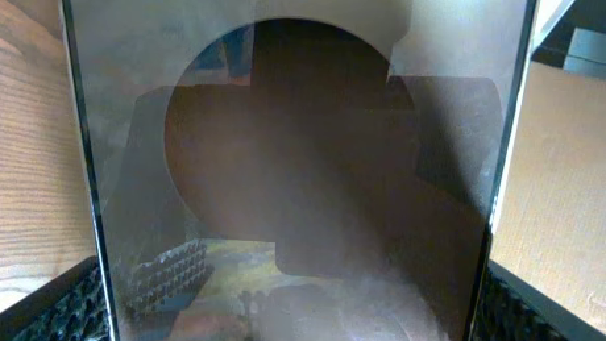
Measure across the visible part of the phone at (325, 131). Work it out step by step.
True span: about 7.8 cm
Edges: (82, 131), (511, 131)
Span in pixels = 511 - 82 = 429 px
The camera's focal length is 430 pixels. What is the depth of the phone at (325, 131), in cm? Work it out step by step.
Depth = focal length * true span / span in pixels = 430 * 7.8 / 429 = 7.8 cm
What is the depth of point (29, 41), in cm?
27.4
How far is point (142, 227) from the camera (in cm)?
8.5
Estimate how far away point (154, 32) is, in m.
0.073
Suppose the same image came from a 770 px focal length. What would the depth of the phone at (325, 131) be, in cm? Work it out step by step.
Depth = focal length * true span / span in pixels = 770 * 7.8 / 429 = 14.0 cm
